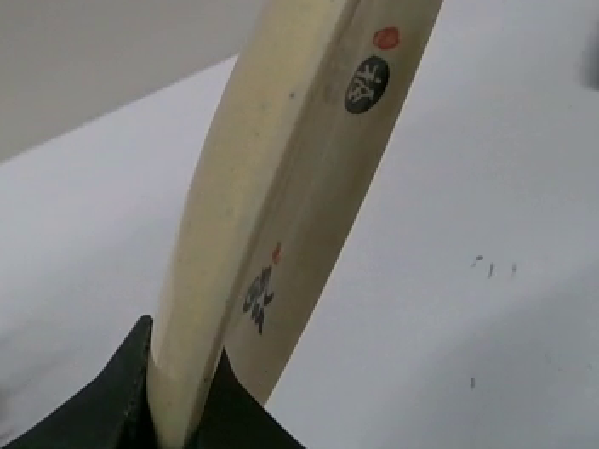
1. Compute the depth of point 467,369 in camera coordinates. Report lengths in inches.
Looks like 16.1 inches.
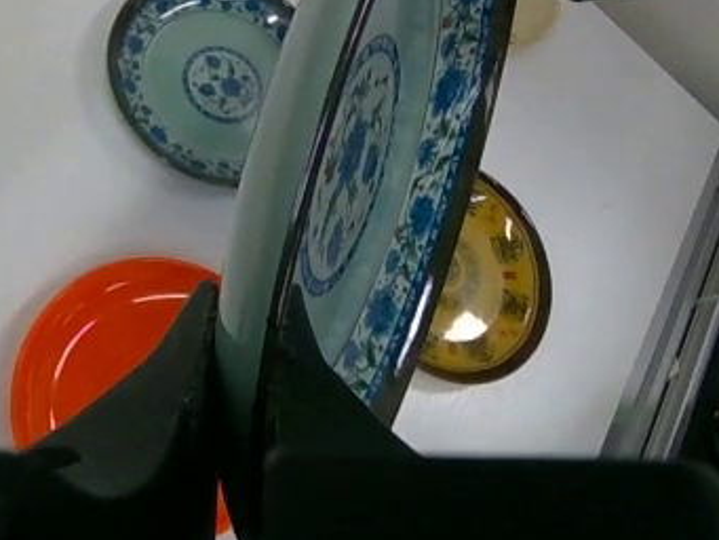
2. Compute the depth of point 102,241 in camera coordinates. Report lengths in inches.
Looks like 17.7 inches.
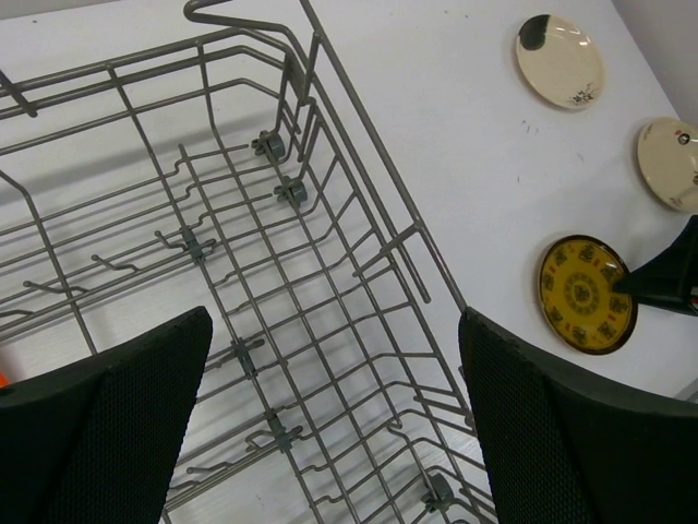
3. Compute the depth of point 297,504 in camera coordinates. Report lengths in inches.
Looks like 15.6 inches.
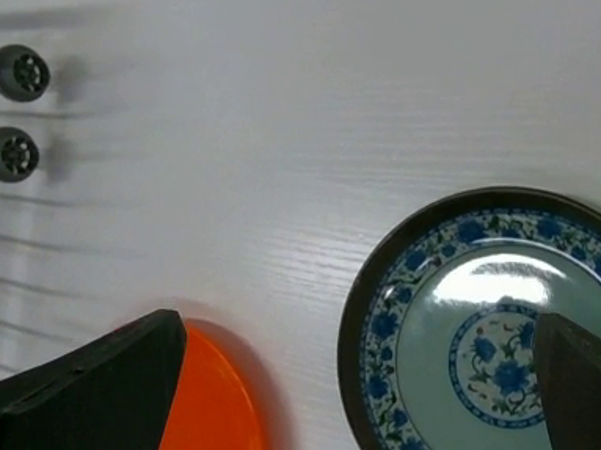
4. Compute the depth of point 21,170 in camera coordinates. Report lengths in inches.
Looks like 16.5 inches.
